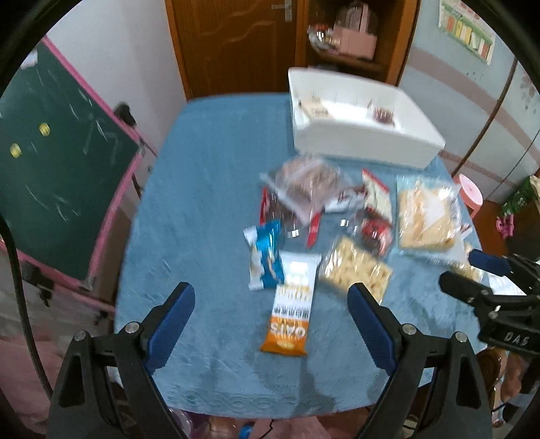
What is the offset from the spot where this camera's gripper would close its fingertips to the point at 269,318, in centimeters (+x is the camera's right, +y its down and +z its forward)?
(0.1, 7.3, 10.4)

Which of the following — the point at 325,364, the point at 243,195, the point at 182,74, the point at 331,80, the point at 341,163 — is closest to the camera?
the point at 325,364

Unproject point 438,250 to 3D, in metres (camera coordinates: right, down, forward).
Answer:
(0.256, 0.031, 0.233)

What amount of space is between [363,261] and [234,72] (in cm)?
154.5

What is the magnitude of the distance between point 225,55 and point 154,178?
52.16 inches

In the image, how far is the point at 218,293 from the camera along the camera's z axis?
0.248m

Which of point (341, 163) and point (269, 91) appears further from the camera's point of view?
point (269, 91)

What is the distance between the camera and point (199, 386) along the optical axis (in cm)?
19.1

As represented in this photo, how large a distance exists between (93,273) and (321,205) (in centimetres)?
57.3

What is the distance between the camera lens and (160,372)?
194 millimetres

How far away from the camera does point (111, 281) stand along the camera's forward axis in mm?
818

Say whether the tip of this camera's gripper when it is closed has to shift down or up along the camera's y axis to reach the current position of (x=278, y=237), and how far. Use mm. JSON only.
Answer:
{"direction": "up", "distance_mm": 24}

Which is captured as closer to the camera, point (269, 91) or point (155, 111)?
point (155, 111)

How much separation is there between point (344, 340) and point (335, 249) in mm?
117

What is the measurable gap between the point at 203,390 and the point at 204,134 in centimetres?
44.9

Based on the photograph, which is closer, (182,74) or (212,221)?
(212,221)

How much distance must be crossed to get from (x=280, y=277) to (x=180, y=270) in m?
0.136

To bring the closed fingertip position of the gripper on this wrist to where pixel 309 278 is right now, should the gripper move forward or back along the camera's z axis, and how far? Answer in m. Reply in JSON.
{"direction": "forward", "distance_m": 0.112}

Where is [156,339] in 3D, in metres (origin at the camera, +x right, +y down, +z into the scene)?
(-0.046, 0.045, 0.067)

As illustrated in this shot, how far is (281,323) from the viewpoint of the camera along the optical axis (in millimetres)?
217

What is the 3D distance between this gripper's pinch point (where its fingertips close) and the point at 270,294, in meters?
0.127

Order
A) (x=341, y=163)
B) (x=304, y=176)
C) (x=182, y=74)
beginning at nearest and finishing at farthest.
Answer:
(x=304, y=176) → (x=341, y=163) → (x=182, y=74)

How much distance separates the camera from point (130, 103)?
2.476 feet

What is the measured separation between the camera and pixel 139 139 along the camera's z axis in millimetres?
565

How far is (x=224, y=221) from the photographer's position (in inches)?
11.64

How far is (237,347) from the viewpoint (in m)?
0.218

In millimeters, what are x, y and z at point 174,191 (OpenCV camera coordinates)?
(-159, -64, 323)
